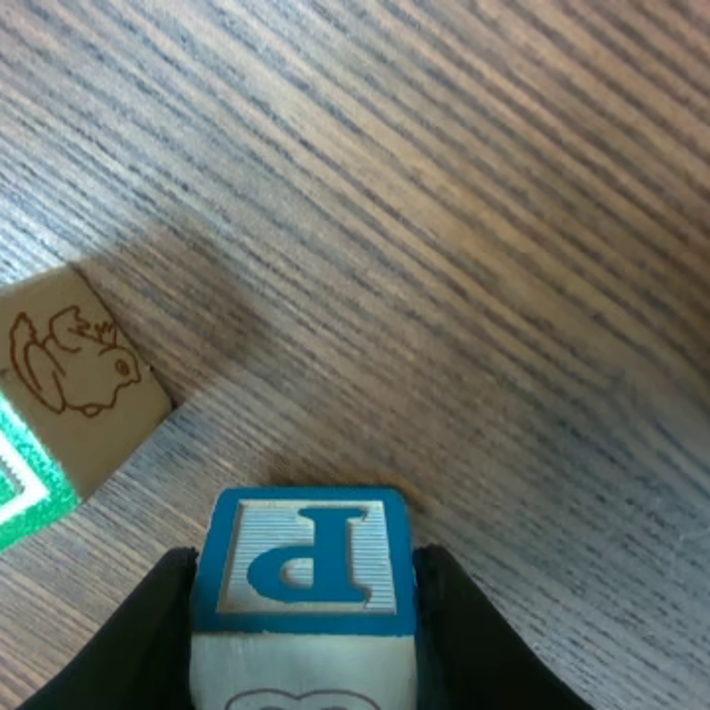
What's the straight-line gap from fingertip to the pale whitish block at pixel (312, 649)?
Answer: 22mm
